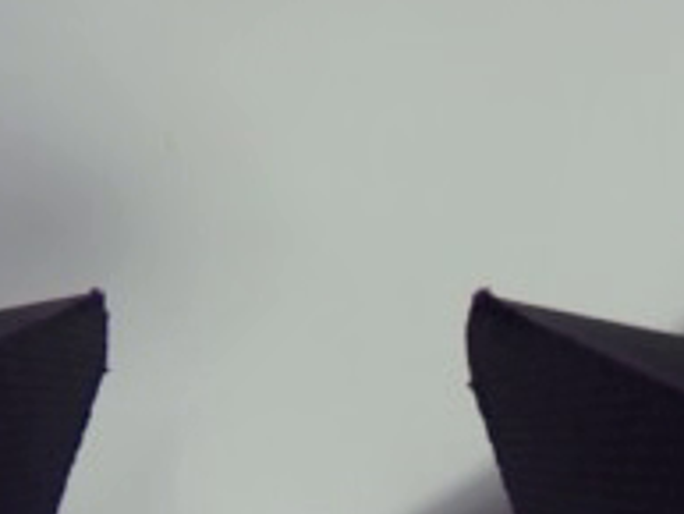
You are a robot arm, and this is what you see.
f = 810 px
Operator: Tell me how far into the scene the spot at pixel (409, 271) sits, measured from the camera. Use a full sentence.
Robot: The spot at pixel (409, 271) is at a depth of 0.259 metres.
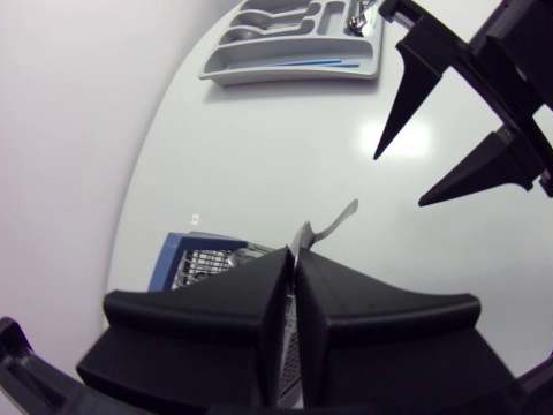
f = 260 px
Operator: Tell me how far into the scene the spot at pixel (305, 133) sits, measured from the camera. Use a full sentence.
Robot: The spot at pixel (305, 133) is at a depth of 0.402 metres.
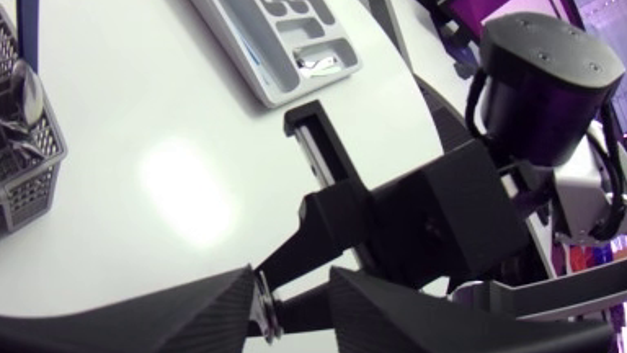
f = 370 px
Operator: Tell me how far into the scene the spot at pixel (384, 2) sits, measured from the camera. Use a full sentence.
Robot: The spot at pixel (384, 2) is at a depth of 1.157 metres.
